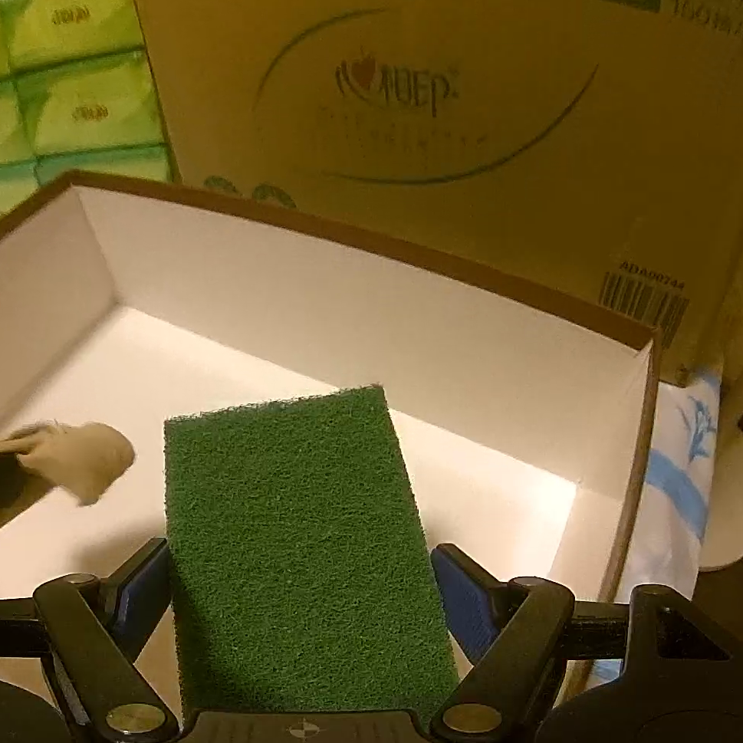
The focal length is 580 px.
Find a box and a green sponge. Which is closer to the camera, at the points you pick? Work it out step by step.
Box: pixel (89, 104), depth ~ 38.8 cm
Green sponge: pixel (306, 599), depth ~ 12.6 cm
Compare the depths: 12.6 < 38.8
Answer: green sponge
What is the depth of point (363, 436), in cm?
14.8
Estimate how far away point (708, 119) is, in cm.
18.9
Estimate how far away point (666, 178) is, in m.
0.226
